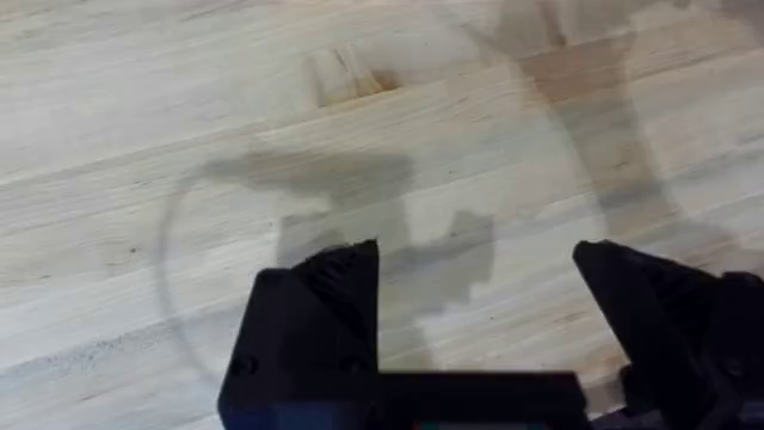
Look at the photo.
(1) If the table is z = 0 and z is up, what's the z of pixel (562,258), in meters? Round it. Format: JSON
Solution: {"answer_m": 0.00}
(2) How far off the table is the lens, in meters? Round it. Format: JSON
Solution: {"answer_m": 0.38}
